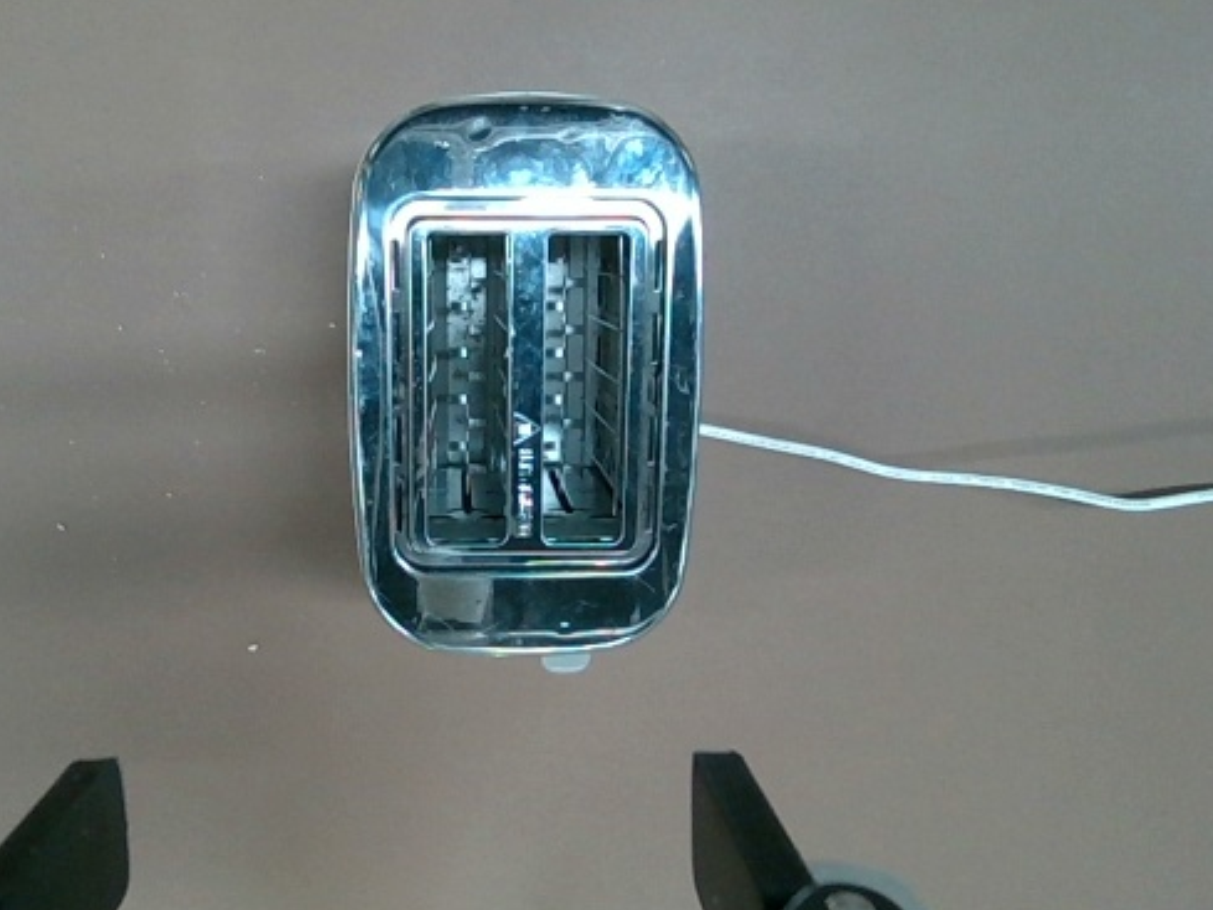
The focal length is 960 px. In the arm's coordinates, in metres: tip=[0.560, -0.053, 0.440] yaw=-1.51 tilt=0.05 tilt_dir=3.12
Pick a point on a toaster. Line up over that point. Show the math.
Toaster: at (524, 407)
Where the gripper would land: (446, 443)
Offset right in the picture ~ 0.036 m
Offset up in the picture ~ 0.021 m
Picture right, in the arm's axes = (cos(yaw), sin(yaw)) = (cos(-1.51), sin(-1.51)) = (0.061, -0.998)
Picture up, in the arm's axes = (-sin(yaw), cos(yaw)) = (0.998, 0.061)
Move = offset right * picture right + offset up * picture up = 0.036 * (0.061, -0.998) + 0.021 * (0.998, 0.061) = (0.023, -0.035) m
New position = tip + move = (0.560, -0.053) + (0.023, -0.035) = (0.583, -0.088) m
Distance to move = sqrt(0.023**2 + (-0.035)**2) = 0.042 m
Lined up already (within 0.02 m)? 0.042 >= 0.02, so no
